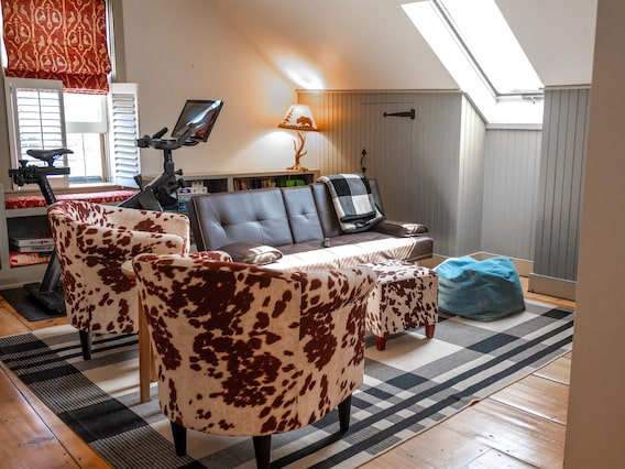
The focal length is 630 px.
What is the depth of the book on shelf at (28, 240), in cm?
495.7
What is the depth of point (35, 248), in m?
4.961
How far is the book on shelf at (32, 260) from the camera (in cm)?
496.1
